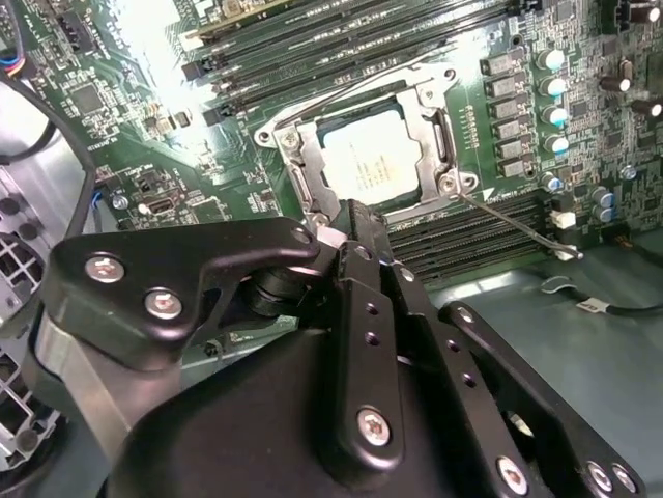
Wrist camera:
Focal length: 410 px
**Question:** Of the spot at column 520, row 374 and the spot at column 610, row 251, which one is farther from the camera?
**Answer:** the spot at column 610, row 251

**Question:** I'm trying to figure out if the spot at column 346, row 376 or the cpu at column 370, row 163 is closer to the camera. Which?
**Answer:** the spot at column 346, row 376

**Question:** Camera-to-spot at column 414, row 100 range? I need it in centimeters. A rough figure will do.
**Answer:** 19cm

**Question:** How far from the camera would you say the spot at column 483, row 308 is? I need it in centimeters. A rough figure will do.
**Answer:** 23cm

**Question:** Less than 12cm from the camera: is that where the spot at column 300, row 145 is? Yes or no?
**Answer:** no

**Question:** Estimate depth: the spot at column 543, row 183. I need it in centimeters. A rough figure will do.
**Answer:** 22cm

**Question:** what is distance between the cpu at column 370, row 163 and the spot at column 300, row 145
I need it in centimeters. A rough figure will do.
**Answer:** 4cm

